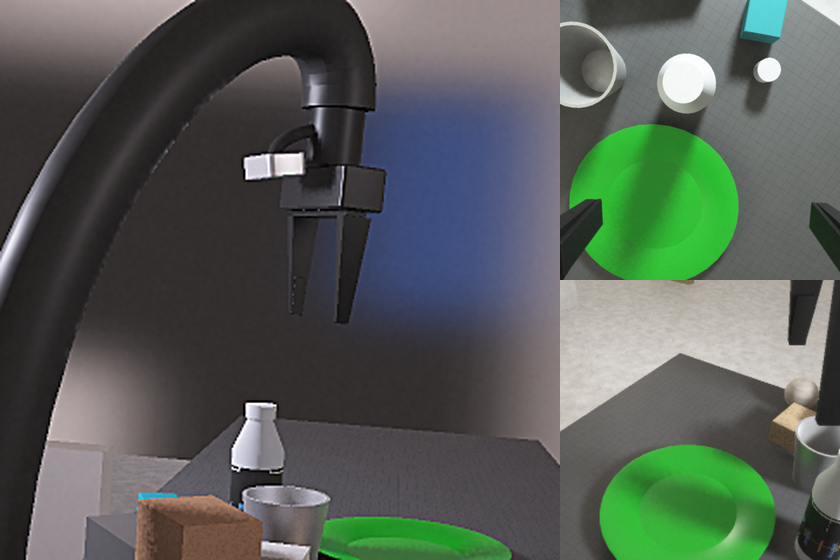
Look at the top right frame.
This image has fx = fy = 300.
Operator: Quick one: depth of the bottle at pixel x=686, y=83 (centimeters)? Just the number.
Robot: 22.3
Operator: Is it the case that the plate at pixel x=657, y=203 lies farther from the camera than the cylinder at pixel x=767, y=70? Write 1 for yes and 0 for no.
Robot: 1
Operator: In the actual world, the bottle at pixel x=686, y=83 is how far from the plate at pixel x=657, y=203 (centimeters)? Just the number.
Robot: 21.2
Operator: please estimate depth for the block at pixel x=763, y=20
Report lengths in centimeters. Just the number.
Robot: 31.9
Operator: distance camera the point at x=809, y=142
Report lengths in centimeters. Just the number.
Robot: 37.9
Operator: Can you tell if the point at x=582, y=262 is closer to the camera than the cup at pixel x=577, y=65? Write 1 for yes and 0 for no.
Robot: 0
